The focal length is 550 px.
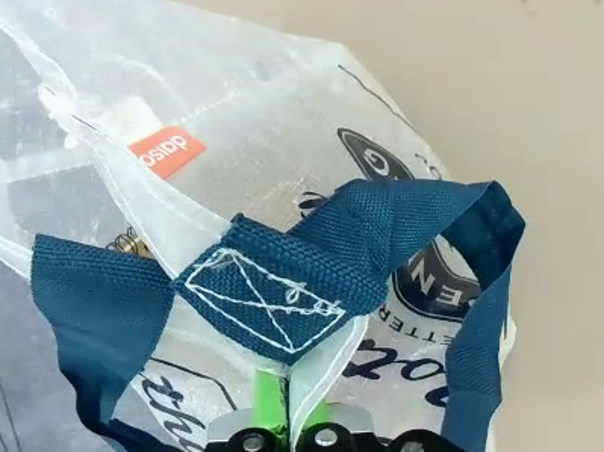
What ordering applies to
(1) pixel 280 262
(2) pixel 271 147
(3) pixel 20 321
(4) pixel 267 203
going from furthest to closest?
(3) pixel 20 321
(2) pixel 271 147
(4) pixel 267 203
(1) pixel 280 262

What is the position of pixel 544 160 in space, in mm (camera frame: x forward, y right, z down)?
(359, 170, -46)

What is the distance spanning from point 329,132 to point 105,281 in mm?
134

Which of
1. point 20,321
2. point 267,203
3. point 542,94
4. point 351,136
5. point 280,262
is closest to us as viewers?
point 280,262

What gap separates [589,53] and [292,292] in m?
0.34

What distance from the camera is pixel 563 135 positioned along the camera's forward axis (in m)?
0.35

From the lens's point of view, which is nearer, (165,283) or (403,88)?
(165,283)

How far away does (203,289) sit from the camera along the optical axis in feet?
0.39

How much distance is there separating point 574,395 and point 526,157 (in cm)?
18.7

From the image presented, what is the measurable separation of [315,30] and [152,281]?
0.30 meters

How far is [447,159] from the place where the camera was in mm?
371

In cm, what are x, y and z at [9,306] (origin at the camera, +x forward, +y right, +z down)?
(153.8, -91.6, 24.8)

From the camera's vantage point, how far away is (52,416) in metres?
1.56

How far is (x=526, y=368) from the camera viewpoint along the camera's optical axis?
14.91 inches

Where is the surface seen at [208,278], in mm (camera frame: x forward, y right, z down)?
(117, -20, 11)

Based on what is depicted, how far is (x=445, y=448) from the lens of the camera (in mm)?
102

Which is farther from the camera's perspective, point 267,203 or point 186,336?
point 267,203

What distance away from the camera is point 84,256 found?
4.65 inches

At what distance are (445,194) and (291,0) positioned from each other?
0.27m

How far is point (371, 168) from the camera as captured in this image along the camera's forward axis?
0.23 meters

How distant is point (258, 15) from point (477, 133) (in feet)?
0.59

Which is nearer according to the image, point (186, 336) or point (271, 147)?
point (186, 336)

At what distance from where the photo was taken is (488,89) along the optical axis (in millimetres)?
359
